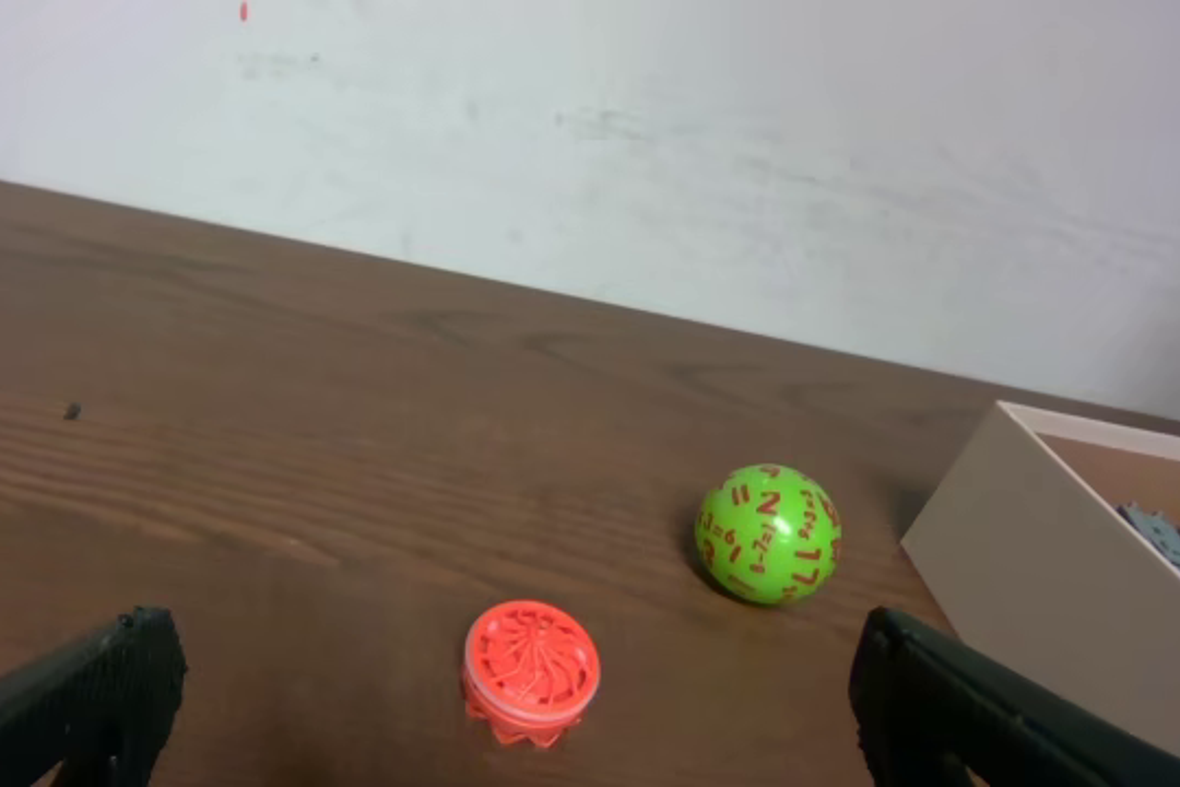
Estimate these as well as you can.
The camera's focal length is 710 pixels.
The orange toy: how wide in meters? No need to be exact. Just the number. 0.05
Can I get the width of the green numbered ball in meters? No need to be exact. Just the number. 0.06
Estimate the distance that separates the orange toy at x=532, y=670 and the green numbered ball at x=770, y=521. Give it in meters. No need to be exact. Just the number. 0.13
Check which of the green numbered ball and the orange toy is farther from the camera. green numbered ball
